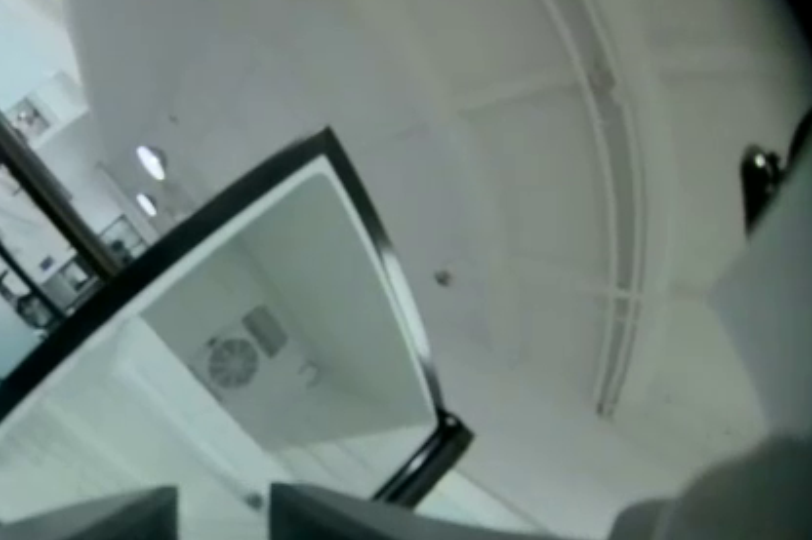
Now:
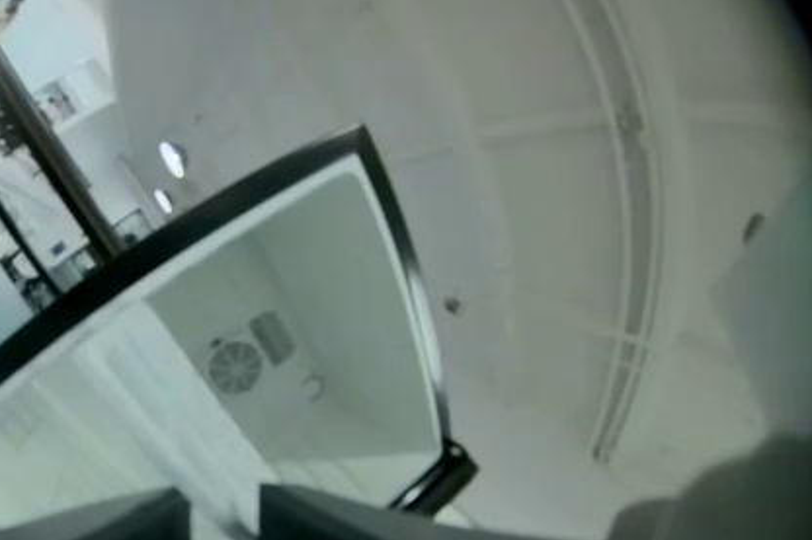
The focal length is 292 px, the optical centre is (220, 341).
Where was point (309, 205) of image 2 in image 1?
[286, 205]
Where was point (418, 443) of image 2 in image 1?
[414, 417]
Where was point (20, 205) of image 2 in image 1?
[4, 224]
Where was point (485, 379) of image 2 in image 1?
[482, 349]
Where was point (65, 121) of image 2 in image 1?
[40, 137]
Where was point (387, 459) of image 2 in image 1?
[386, 434]
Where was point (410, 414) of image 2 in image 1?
[403, 390]
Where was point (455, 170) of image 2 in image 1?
[432, 146]
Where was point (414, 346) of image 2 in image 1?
[398, 327]
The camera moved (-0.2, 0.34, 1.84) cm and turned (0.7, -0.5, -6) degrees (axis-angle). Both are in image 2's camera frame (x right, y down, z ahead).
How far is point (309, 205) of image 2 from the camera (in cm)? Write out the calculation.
Same point in image 1: (286, 205)
Lens distortion: too large to triangulate
Estimated depth ≈ 25.6 cm
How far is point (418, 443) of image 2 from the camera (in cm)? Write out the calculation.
Same point in image 1: (414, 417)
Lens distortion: too large to triangulate
Estimated depth ≈ 32.4 cm
